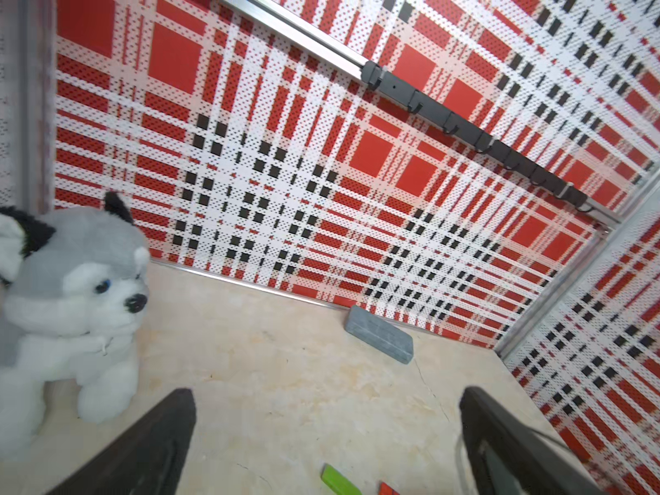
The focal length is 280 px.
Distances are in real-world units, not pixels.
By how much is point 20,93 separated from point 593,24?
3.062 feet

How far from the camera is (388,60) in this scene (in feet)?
1.56

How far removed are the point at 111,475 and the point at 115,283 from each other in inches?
9.59

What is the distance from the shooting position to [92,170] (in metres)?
0.48

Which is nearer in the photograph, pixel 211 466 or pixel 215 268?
pixel 211 466

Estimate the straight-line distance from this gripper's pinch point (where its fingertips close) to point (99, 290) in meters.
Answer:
0.25

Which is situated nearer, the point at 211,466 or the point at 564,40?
the point at 211,466

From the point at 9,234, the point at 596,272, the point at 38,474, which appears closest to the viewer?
the point at 9,234

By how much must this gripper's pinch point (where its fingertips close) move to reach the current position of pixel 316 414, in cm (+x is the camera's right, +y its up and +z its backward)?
(-1.9, -19.4, -34.1)

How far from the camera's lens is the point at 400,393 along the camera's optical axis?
0.55m

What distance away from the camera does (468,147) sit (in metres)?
0.58

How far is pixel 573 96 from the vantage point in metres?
0.56

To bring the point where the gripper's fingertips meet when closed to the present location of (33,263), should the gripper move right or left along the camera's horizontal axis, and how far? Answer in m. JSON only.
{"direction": "left", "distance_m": 0.228}

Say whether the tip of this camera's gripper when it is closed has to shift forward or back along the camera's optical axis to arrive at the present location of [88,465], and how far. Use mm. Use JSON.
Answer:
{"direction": "back", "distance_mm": 33}

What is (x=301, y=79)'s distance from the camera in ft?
1.54

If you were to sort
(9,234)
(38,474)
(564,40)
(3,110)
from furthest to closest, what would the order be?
(564,40), (3,110), (38,474), (9,234)

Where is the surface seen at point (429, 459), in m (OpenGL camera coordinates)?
(0.162, -0.324, -0.460)

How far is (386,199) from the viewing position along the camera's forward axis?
61.8 cm

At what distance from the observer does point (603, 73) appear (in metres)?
0.55

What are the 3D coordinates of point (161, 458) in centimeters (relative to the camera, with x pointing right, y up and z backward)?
(-4.9, -5.8, -8.1)

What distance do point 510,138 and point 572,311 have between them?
1.720 ft

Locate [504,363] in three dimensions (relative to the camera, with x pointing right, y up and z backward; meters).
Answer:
(0.560, -0.347, -0.905)

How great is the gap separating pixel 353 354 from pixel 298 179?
35.5 cm

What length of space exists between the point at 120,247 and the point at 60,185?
0.38 m

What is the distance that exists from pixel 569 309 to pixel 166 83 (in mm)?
1082

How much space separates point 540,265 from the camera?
0.79 meters

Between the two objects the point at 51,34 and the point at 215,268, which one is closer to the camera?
the point at 51,34
